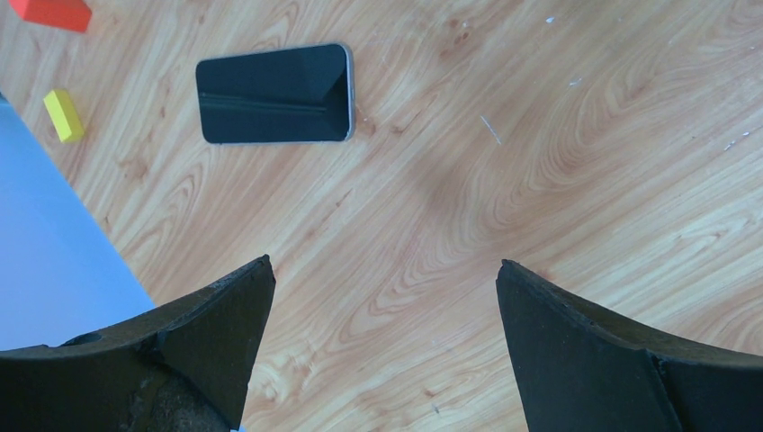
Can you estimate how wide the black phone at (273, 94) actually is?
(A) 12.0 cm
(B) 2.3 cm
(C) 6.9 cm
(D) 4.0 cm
(C) 6.9 cm
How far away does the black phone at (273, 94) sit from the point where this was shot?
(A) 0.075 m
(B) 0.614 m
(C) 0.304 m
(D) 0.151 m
(C) 0.304 m
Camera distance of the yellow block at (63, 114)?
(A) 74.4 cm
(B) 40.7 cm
(B) 40.7 cm
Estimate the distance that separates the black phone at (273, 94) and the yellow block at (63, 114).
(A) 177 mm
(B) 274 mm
(B) 274 mm
